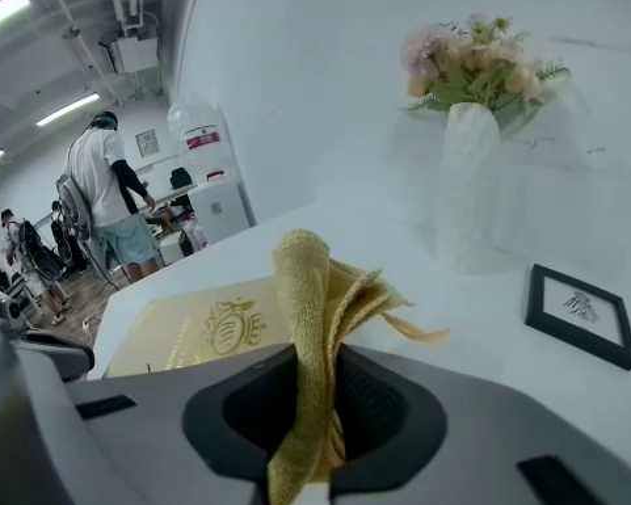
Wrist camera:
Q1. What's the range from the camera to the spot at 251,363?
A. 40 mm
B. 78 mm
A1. B. 78 mm

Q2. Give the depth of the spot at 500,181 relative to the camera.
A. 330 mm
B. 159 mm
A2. B. 159 mm

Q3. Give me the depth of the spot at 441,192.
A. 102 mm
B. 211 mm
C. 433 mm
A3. B. 211 mm

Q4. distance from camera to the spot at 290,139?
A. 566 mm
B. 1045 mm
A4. A. 566 mm

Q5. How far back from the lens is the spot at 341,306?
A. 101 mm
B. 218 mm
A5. A. 101 mm

